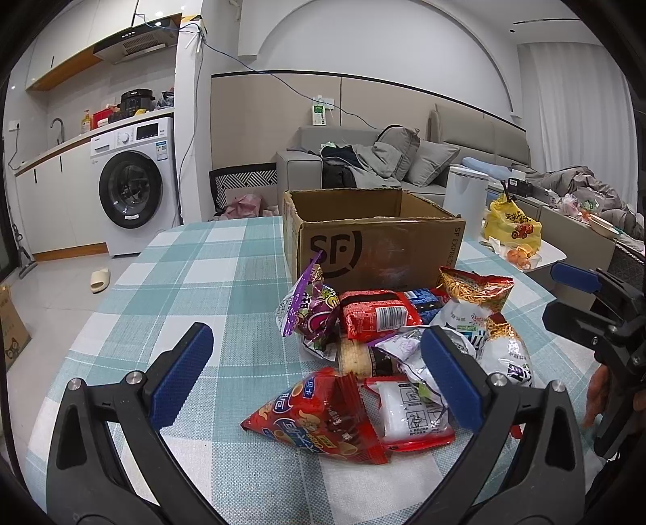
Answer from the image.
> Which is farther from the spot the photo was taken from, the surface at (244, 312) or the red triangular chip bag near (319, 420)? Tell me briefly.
Farther: the surface at (244, 312)
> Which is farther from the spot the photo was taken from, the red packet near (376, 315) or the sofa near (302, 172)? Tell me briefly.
Farther: the sofa
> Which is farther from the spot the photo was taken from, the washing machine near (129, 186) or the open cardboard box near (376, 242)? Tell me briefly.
Farther: the washing machine
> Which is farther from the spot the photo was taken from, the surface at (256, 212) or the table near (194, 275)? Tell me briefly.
Farther: the surface at (256, 212)
